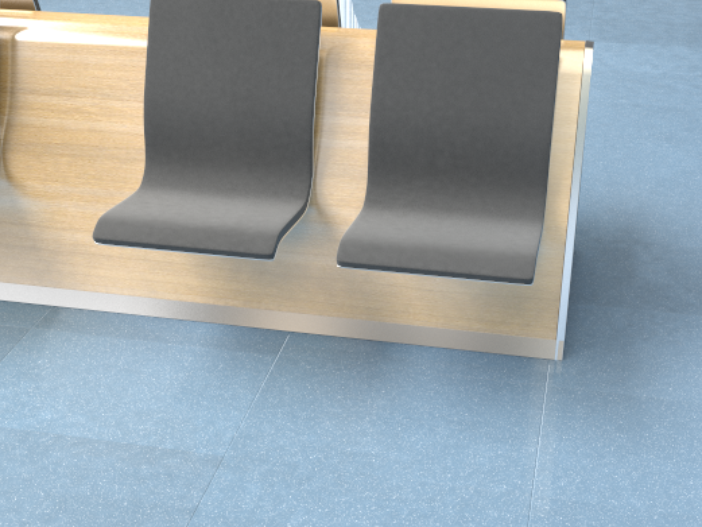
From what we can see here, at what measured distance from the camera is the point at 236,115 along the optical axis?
334cm

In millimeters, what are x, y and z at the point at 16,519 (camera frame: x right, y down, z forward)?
(-749, 574, 2655)

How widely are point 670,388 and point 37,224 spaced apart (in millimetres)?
1881

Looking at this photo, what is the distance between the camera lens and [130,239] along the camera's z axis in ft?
10.1

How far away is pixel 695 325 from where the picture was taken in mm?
3480

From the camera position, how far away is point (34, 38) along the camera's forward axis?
3510 mm

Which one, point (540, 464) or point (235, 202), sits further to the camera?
point (235, 202)

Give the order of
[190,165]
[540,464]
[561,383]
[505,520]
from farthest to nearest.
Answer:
[190,165]
[561,383]
[540,464]
[505,520]

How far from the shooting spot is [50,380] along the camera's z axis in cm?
319

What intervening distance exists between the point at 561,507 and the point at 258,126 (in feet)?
4.41

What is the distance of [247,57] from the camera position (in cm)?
332

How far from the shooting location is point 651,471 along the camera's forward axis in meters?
2.84

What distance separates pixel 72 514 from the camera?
2.67 meters

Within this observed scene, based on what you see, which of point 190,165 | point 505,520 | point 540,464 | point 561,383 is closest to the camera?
point 505,520

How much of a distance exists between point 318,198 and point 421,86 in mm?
434

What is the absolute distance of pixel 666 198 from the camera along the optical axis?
4332 mm

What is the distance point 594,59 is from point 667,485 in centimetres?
351

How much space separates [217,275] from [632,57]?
127 inches

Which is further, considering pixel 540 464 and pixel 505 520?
pixel 540 464

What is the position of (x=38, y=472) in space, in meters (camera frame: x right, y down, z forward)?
(-0.74, 0.50, 2.82)

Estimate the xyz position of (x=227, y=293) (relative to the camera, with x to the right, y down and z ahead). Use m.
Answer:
(-0.36, 0.09, 3.47)

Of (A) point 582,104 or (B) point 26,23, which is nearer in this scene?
(A) point 582,104

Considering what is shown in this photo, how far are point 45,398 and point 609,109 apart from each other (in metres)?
3.04
